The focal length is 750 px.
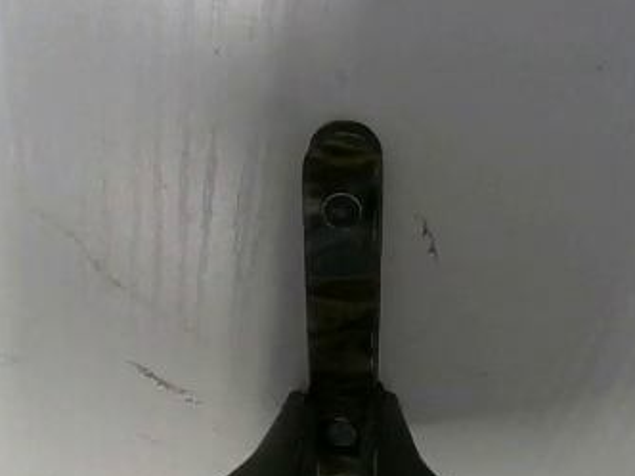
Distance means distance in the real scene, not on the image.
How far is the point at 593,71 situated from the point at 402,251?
0.137ft

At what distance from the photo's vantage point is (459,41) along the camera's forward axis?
11.3 cm

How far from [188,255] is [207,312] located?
0.039 feet

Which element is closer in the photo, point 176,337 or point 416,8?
point 416,8

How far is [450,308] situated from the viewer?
0.437 ft

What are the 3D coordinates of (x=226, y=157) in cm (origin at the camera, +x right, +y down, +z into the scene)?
(-1.4, -1.3, 12.5)

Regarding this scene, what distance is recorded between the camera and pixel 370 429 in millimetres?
122

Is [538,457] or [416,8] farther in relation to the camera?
[538,457]

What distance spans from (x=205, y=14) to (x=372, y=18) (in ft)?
0.08

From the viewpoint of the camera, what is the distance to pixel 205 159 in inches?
4.93

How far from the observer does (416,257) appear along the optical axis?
129 mm

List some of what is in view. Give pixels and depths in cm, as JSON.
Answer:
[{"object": "knife", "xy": [345, 241], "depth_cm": 12.4}]

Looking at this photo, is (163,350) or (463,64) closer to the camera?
(463,64)

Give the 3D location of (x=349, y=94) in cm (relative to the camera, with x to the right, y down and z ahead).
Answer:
(0.5, -2.2, 11.8)

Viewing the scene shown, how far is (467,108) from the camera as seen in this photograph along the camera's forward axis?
117mm

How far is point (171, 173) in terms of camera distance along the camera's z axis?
12.7cm

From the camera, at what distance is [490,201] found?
4.86 inches

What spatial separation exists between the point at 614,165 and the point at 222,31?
64 mm
